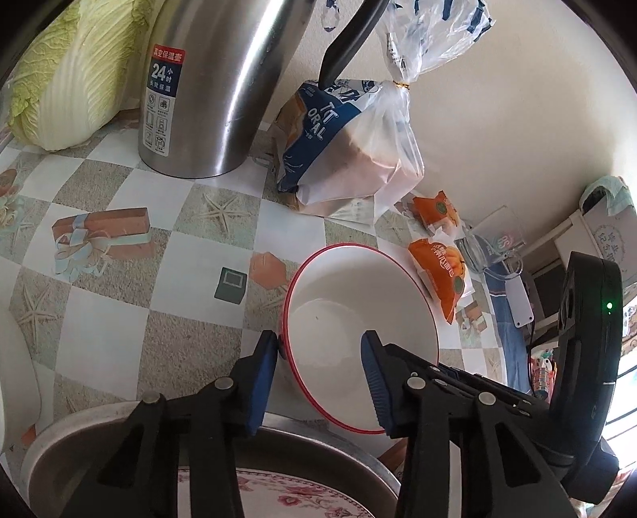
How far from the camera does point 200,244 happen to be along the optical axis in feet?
0.553

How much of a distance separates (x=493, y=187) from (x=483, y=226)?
107mm

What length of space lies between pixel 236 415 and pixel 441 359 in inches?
9.59

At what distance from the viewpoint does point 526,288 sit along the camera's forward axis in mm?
579

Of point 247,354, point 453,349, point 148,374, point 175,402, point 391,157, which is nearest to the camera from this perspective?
point 175,402

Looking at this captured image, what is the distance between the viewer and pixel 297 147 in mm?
185

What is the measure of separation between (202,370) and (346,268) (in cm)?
11.5

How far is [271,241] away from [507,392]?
21.4cm

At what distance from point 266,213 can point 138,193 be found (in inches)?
4.63

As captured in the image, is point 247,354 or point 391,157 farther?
point 391,157

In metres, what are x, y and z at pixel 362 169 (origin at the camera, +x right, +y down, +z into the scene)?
(0.032, -0.066, 0.171)

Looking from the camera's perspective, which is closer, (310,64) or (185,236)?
(185,236)

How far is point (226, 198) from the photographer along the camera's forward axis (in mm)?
201

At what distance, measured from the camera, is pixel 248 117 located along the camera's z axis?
0.178m

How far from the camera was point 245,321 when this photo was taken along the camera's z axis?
0.520 feet

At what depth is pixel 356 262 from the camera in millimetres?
161

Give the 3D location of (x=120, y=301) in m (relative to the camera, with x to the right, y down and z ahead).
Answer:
(-0.129, 0.025, 0.120)

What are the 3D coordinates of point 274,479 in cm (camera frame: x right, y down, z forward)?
(-1.9, 9.6, 7.4)

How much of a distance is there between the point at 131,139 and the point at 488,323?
0.546m

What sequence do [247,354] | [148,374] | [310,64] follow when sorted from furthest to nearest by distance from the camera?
[310,64] → [247,354] → [148,374]

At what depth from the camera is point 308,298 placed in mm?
181

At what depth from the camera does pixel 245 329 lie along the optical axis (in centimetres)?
15.6

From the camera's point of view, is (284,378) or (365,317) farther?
(365,317)
